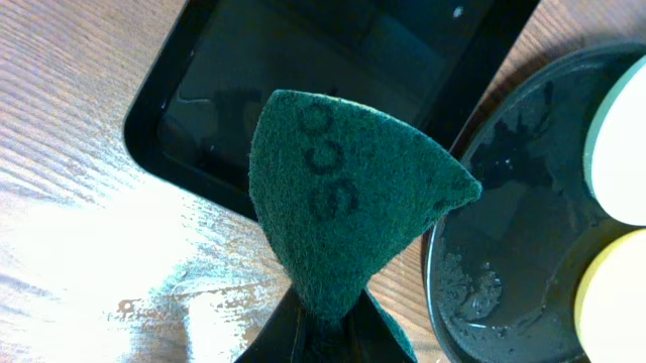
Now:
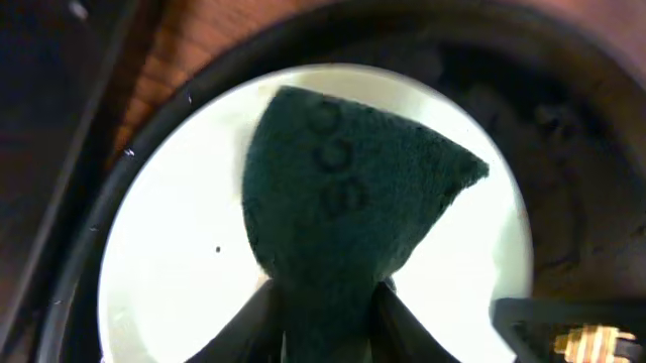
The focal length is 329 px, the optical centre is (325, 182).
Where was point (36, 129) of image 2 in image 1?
[411, 68]
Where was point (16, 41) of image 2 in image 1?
[416, 21]
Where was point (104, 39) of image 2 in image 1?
[451, 27]
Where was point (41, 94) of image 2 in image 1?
[418, 50]
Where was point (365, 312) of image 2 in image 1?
on the gripper
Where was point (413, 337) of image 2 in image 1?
on the gripper
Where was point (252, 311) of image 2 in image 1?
on the gripper
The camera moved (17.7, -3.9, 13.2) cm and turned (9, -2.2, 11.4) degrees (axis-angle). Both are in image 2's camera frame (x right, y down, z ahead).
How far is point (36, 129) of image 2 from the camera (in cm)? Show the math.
Same point in image 1: (411, 68)
Lens distortion: small
Without the rotation = (411, 68) rotated by (-9, 2.2, -11.4) degrees = (402, 107)
Disparity in x = 402 − 36 = 366 px
Pixels from centre = 402 − 325 = 77 px
Depth = (focal length × move right − pixels from centre × move ahead) ÷ disparity = (329 × 17.7 − 77 × 13.2) ÷ 366 = (5823.3 − 1016.4) ÷ 366 = 4806.9 ÷ 366 = 13.1 cm
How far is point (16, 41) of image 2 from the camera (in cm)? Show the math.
Same point in image 1: (416, 21)
Lens distortion: small
Without the rotation = (416, 21) rotated by (-9, 2.2, -11.4) degrees = (396, 65)
Disparity in x = 396 − 16 = 380 px
Pixels from centre = 396 − 325 = 71 px
Depth = (focal length × move right − pixels from centre × move ahead) ÷ disparity = (329 × 17.7 − 71 × 13.2) ÷ 380 = (5823.3 − 937.2) ÷ 380 = 4886.1 ÷ 380 = 12.9 cm
